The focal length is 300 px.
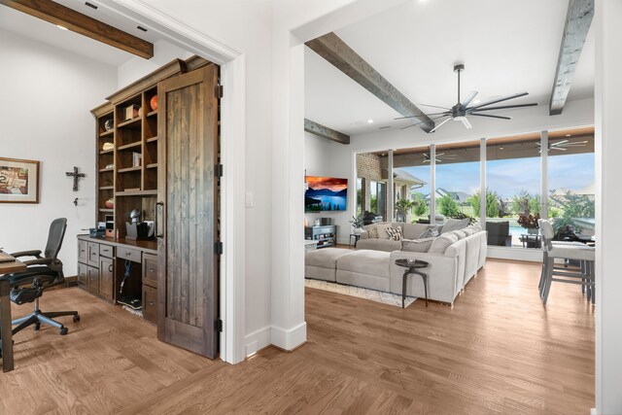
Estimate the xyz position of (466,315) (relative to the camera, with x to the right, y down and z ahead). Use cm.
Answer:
(170, 118, 328)

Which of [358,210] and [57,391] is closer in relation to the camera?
[57,391]

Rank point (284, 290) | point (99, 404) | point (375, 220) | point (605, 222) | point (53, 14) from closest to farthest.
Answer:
point (605, 222), point (99, 404), point (284, 290), point (53, 14), point (375, 220)

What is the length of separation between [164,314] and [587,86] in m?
7.44

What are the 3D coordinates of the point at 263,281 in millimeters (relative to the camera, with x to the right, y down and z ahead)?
(-394, 618, 2518)

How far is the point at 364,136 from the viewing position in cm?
874

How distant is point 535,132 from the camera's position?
6453mm

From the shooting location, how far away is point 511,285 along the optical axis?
4.55m

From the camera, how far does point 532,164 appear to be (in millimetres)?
6582

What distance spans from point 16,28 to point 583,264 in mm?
7775

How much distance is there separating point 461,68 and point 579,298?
3.53m

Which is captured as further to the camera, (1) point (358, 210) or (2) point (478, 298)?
(1) point (358, 210)

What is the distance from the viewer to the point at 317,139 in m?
8.84

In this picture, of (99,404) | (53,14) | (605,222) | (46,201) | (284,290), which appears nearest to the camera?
(605,222)

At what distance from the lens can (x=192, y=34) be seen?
1.96 m

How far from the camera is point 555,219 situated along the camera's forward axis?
631cm

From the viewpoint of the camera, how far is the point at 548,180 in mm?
6371

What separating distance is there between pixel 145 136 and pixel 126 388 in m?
2.76

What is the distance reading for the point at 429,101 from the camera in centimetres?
619

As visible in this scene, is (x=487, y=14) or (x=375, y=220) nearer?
(x=487, y=14)

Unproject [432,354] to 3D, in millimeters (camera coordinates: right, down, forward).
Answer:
(981, 1180, 2420)

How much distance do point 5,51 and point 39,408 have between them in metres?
4.45

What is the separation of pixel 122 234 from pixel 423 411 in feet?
13.4
